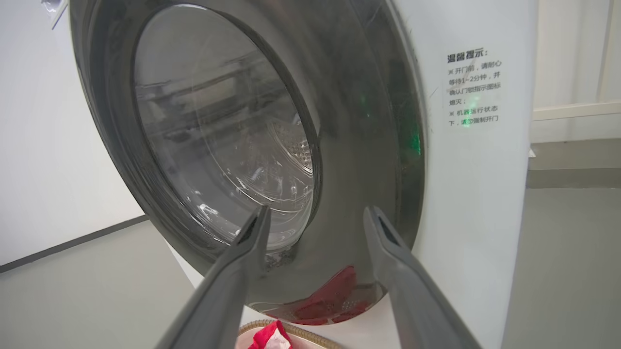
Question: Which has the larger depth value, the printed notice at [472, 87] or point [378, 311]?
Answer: Point [378, 311].

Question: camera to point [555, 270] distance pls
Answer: 538 millimeters.

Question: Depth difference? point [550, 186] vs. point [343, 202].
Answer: 611 millimeters.

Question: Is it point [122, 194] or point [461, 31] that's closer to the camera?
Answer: Point [461, 31].

